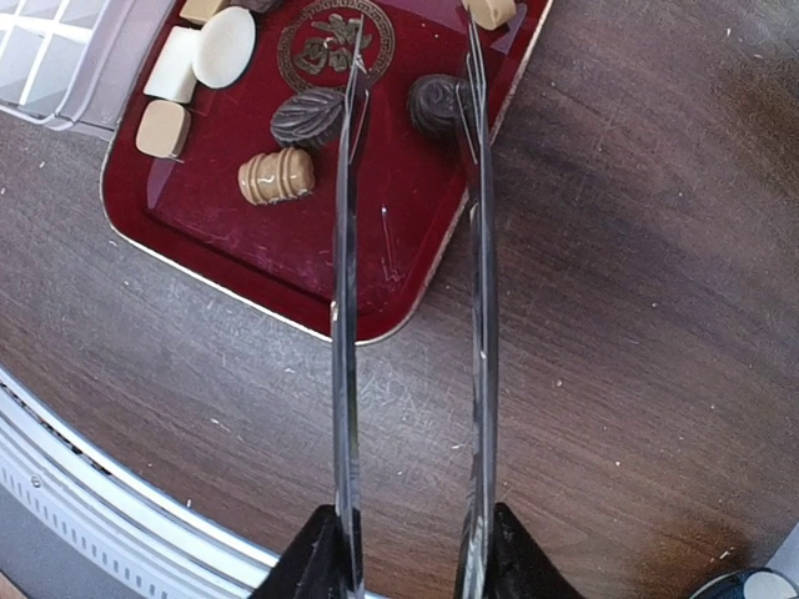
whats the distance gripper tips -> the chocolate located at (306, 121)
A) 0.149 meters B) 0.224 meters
A
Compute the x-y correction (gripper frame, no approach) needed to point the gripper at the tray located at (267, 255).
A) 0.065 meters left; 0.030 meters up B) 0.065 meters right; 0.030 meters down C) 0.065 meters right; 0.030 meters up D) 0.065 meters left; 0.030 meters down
A
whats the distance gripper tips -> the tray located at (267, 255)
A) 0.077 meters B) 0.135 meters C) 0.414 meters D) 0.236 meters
B
